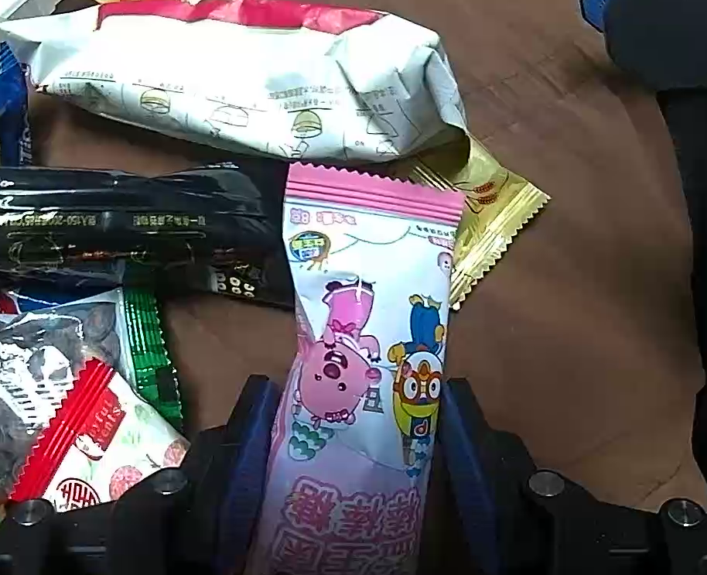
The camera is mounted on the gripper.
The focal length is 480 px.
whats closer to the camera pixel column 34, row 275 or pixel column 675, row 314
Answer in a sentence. In the comparison between pixel column 34, row 275 and pixel column 675, row 314, the closer to the camera is pixel column 34, row 275.
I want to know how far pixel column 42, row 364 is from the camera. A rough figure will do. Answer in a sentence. Measured from the camera, pixel column 42, row 364 is 5 in away.
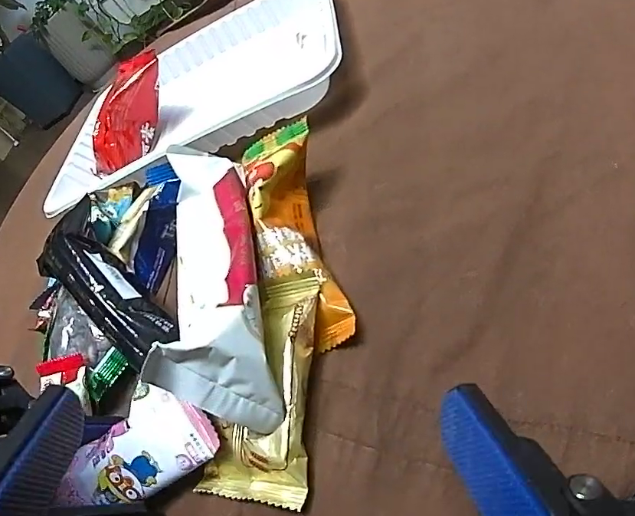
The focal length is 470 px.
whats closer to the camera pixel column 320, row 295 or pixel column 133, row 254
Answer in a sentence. In the comparison between pixel column 320, row 295 and pixel column 133, row 254, the closer to the camera is pixel column 320, row 295.
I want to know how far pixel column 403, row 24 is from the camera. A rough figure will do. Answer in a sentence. Measured from the camera, pixel column 403, row 24 is 12 in away.
